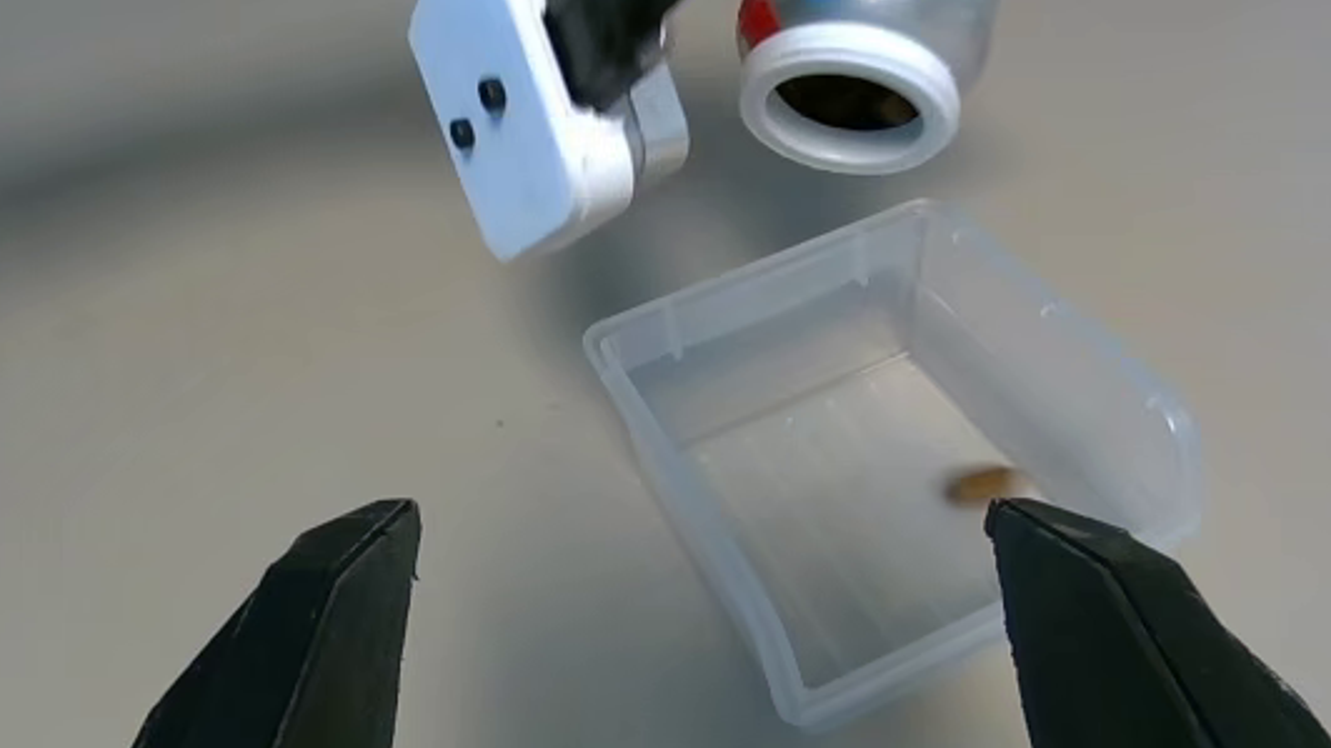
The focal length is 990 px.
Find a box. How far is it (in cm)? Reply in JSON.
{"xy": [891, 466], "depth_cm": 26.4}
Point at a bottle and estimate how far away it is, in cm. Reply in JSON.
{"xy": [879, 6], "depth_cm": 20.2}
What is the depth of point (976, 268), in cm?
28.0
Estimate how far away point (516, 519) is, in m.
0.274
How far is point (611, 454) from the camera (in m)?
0.286
